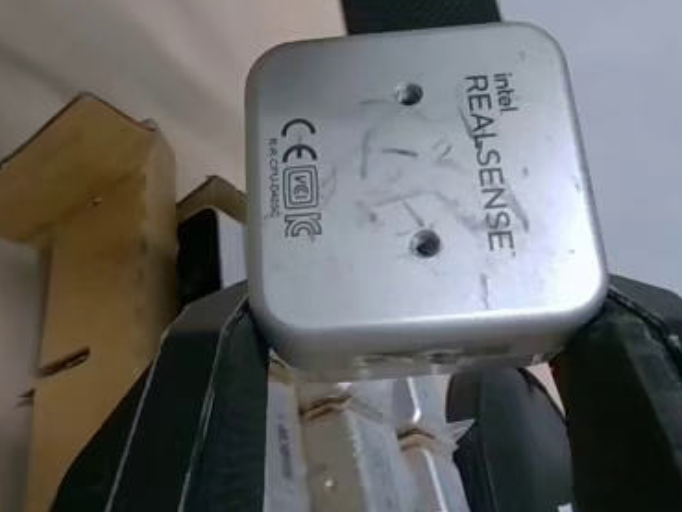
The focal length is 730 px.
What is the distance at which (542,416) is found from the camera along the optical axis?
431 mm

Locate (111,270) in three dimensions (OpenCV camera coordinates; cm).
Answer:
(-5.3, 0.3, 17.0)

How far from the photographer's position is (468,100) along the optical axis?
0.094 metres

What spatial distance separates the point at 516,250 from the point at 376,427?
5.18 inches

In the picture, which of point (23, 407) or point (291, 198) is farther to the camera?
point (23, 407)

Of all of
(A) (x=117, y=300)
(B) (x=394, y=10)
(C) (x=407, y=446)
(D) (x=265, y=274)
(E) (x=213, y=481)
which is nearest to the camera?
(E) (x=213, y=481)

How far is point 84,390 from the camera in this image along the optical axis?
0.510 feet

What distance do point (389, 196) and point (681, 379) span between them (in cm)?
3.9

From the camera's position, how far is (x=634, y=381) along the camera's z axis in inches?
2.85

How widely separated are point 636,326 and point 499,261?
0.054 feet

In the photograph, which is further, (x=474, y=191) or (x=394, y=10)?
(x=394, y=10)

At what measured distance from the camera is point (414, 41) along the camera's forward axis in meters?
0.098

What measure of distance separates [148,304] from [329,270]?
86 mm

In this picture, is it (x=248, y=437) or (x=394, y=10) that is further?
(x=394, y=10)

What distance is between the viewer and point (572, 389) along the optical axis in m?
0.092

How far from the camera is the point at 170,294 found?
6.85 inches

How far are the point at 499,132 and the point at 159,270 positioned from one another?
10.4 centimetres

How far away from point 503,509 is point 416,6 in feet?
0.862

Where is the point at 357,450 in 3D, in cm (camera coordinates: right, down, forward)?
(0.4, 5.2, 19.5)

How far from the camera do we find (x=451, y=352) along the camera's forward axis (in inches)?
3.52

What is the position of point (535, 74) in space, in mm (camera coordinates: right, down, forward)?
(25, -24, 95)

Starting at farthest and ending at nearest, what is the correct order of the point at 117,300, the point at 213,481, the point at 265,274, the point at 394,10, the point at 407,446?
1. the point at 407,446
2. the point at 117,300
3. the point at 394,10
4. the point at 265,274
5. the point at 213,481

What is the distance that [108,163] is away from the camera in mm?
177
